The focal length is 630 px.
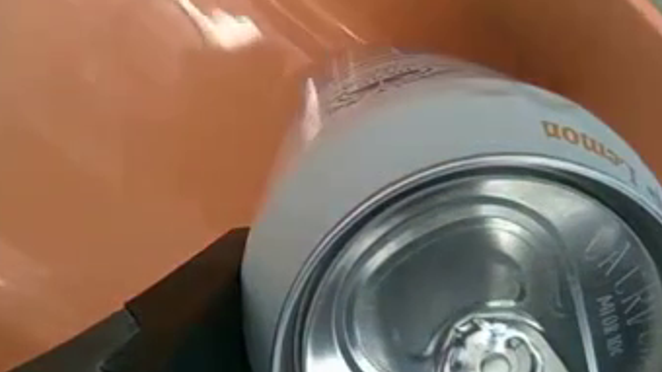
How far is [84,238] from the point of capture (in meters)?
0.225

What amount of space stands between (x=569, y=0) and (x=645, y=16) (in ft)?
0.054

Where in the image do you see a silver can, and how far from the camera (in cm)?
(487, 306), 7.8 cm

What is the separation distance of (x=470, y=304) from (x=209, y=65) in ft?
0.537

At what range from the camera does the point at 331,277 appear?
78 millimetres

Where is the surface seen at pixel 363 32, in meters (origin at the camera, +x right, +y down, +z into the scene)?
(0.011, -0.053, 0.217)

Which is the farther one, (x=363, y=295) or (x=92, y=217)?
(x=92, y=217)

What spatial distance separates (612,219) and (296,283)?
0.129ft

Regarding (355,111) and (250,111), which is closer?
(355,111)

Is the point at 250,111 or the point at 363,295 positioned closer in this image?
the point at 363,295

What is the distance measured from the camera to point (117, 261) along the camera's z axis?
0.228m

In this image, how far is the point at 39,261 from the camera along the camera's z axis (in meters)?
0.224

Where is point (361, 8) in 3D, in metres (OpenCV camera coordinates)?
(0.010, -0.059, 0.210)

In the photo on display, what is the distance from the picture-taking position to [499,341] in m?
0.078

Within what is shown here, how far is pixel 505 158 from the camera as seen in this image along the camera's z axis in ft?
0.242

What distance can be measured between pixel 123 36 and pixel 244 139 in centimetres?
5.3

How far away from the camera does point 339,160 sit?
0.081m

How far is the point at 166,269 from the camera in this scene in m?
0.230
